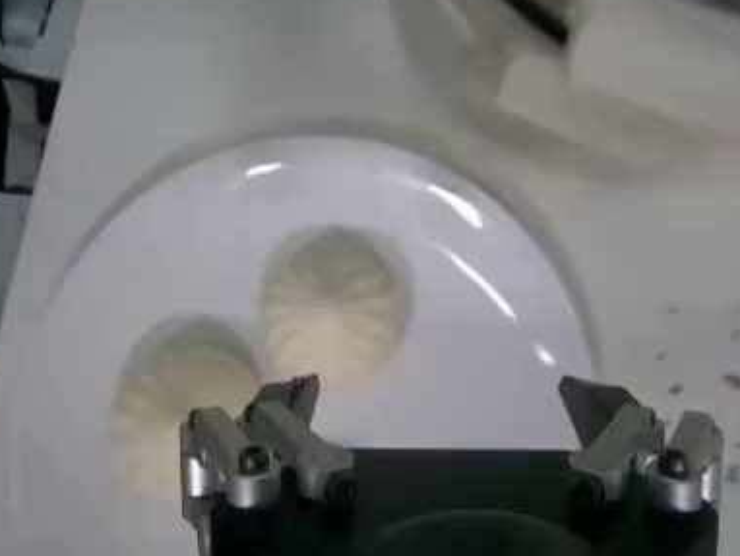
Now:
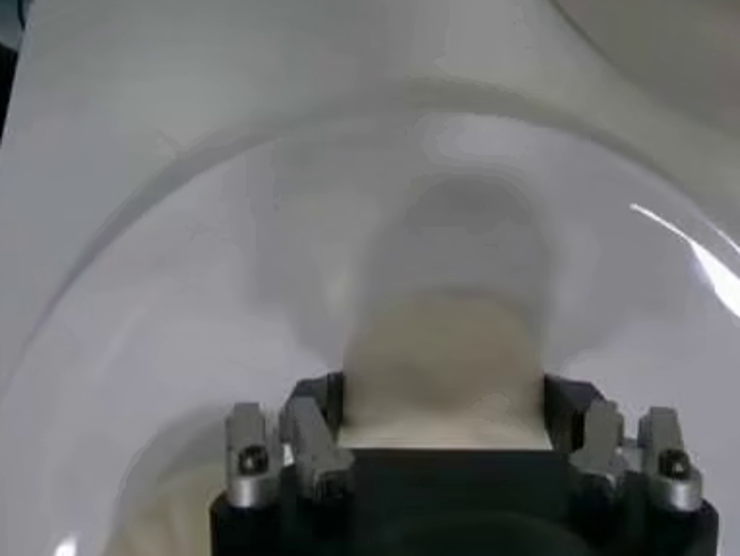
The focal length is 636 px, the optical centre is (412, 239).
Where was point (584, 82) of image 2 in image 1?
[450, 134]
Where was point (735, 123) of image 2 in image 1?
[544, 167]
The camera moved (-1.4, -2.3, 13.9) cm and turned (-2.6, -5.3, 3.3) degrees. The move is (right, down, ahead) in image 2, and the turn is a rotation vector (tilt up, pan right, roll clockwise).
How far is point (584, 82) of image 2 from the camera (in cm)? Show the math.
Same point in image 1: (450, 134)
Lens distortion: small
Without the rotation = (450, 134) rotated by (2.6, 5.3, -3.3) degrees = (503, 99)
Disparity in x = 503 - 584 = -81 px
Pixels from centre = 503 - 412 = 91 px
Depth = (focal length * move right - pixels from centre * move ahead) / disparity = (636 * (-1.4) - 91 * 13.9) / (-81) = (-890.4 - 1264.9) / (-81) = -2155.3 / (-81) = 26.6 cm
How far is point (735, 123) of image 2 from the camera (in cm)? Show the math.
Same point in image 1: (544, 167)
Lens distortion: small
Without the rotation = (544, 167) rotated by (2.6, 5.3, -3.3) degrees = (602, 126)
Disparity in x = 602 - 735 = -133 px
Pixels from centre = 602 - 412 = 190 px
Depth = (focal length * move right - pixels from centre * move ahead) / disparity = (636 * (-1.4) - 190 * 13.9) / (-133) = (-890.4 - 2641) / (-133) = -3531.4 / (-133) = 26.6 cm
